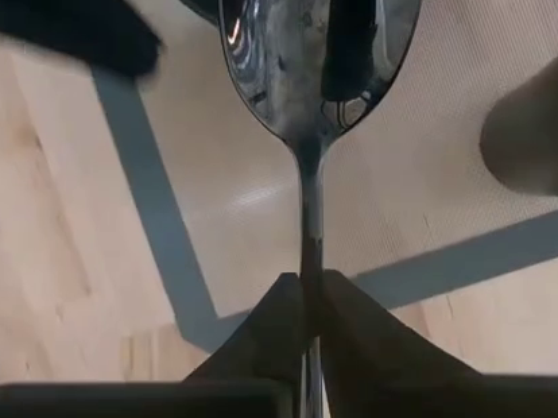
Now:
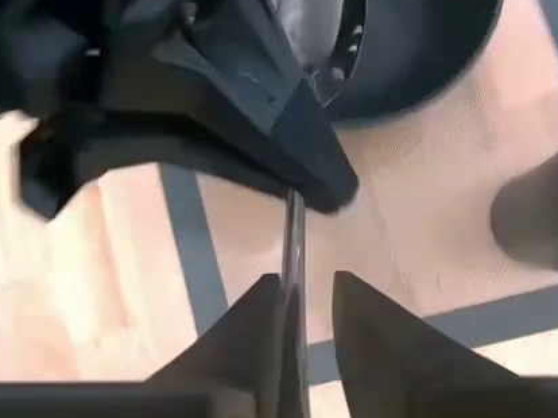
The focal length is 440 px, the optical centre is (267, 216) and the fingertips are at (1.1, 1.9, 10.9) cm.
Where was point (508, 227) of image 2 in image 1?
[502, 152]
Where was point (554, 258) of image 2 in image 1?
[554, 180]
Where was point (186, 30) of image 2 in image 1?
out of view
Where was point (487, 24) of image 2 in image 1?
out of view
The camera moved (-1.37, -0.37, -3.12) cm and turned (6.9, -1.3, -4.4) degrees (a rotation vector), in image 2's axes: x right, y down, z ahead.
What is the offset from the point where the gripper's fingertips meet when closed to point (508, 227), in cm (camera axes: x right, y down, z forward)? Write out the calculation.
Same point in image 1: (502, 152)
Lens distortion: small
Without the rotation = (502, 152) rotated by (-6.9, 1.3, 4.4) degrees = (515, 224)
Shift in x = 515 − 508 = 7 px, too small to triangulate
Depth by eye ≈ 24.5 cm
Right of the camera ≈ 13.6 cm
Down from the camera ≈ 0.6 cm
Offset = (right, down, depth) − fingertips = (13.6, 0.6, 24.5) − (1.1, 1.9, 10.9) = (12.5, -1.3, 13.6) cm
If I closed now, would that point be between the fingertips? no
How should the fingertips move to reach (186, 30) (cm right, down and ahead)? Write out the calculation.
Same point in image 1: out of view, so can't triangulate
Depth by eye ≈ 10.1 cm
Right of the camera = (x − centre x) × depth / focal length = (186 − 267) × 10.1 / 440 = -1.9 cm
Down from the camera = (y − centre y) × depth / focal length = (30 − 216) × 10.1 / 440 = -4.3 cm
Offset = (right, down, depth) − fingertips = (-1.9, -4.3, 10.1) − (1.1, 1.9, 10.9) = (-3.0, -6.2, -0.8) cm
If I closed now, would that point be between the fingertips? no
